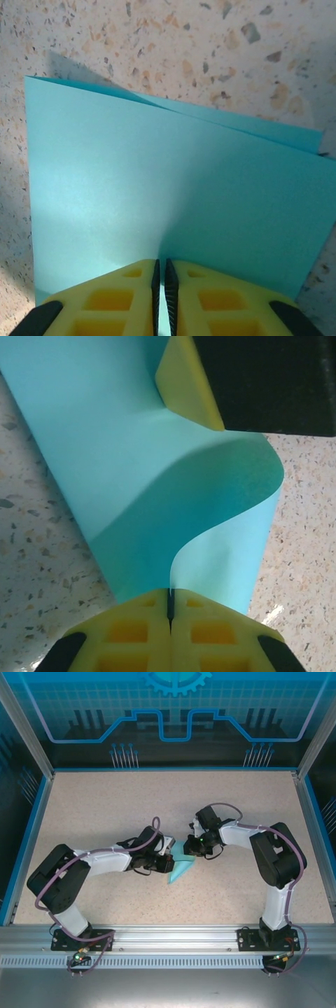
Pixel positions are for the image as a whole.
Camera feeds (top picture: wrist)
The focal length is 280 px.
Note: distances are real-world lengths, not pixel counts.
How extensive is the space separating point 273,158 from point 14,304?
186 millimetres

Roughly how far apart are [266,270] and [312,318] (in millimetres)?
17

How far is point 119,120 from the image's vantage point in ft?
0.276

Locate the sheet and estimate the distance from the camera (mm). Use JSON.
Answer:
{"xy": [166, 203], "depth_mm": 84}

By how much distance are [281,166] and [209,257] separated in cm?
3.5

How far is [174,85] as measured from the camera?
0.245 feet

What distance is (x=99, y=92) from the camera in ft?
0.292

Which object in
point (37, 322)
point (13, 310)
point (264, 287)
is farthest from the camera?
point (13, 310)

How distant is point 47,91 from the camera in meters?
0.096

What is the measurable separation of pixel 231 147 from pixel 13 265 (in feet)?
0.496

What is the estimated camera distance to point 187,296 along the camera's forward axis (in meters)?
0.064

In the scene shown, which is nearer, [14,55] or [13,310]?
[14,55]

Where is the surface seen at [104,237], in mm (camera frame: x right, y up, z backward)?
(-24, -26, -101)

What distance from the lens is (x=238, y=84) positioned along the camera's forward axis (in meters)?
0.066

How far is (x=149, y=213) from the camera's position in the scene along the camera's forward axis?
0.088m

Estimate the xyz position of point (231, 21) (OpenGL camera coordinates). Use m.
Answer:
(0.015, 0.034, -0.063)

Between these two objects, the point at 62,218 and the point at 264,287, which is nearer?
the point at 264,287

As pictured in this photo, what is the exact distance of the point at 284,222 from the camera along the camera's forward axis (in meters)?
0.068
